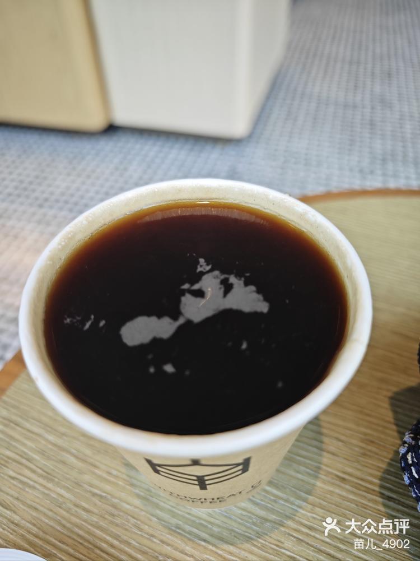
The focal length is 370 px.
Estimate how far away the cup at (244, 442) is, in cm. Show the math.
Edges: (72, 220), (324, 410)
Real size: about 11.2 cm
Size in the image = sqrt((324 - 72)^2 + (410 - 220)^2) = 316 px
Distance = focal length * real size / size in the image = 370 * 11.2 / 316 = 13.1 cm
